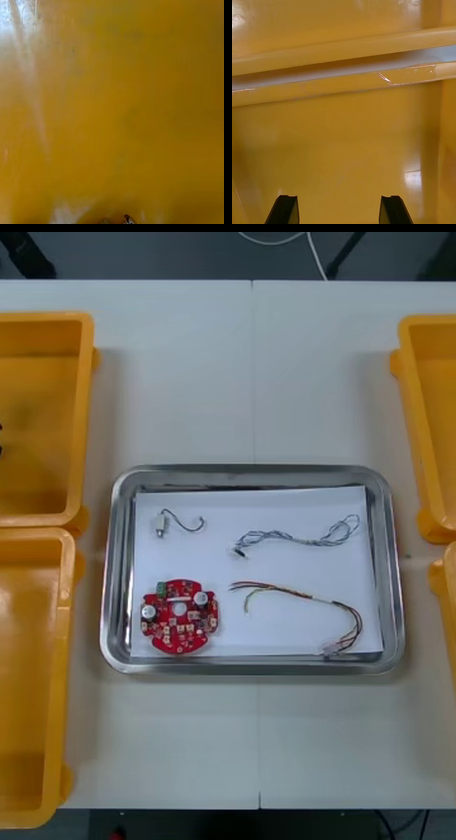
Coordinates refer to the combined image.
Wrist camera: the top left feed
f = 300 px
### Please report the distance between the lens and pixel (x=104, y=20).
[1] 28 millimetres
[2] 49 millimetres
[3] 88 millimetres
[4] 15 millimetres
3

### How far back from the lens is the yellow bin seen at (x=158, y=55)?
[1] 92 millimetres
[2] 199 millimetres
1

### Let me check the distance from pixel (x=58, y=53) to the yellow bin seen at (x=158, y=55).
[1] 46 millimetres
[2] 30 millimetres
2

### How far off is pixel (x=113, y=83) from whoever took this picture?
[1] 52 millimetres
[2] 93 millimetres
2

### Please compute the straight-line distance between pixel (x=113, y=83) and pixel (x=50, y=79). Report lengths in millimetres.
19 millimetres

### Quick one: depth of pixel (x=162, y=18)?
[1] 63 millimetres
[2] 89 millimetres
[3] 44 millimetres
2

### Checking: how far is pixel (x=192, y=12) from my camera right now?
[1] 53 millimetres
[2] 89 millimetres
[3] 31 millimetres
2

